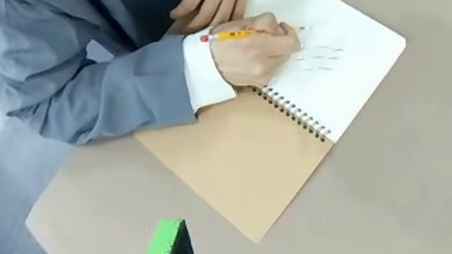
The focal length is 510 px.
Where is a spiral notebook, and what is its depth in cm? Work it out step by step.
Location: (254, 146)
Opposite edges: (196, 191), (342, 3)
Size in pixels = √((342 - 196)² + (191 - 3)²) = 238 px
Real size ≈ 27.9 cm
Depth = focal length × real size / size in pixels = 510 × 27.9 / 238 = 59.8 cm
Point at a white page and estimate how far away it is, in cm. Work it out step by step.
Location: (348, 52)
Opposite edges: (277, 92), (340, 1)
Size in pixels = √((340 - 277)² + (92 - 1)²) = 111 px
Real size ≈ 13.1 cm
Depth = focal length × real size / size in pixels = 510 × 13.1 / 111 = 60.2 cm
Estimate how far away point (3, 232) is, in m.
1.559
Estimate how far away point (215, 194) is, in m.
0.562
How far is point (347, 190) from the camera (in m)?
0.533
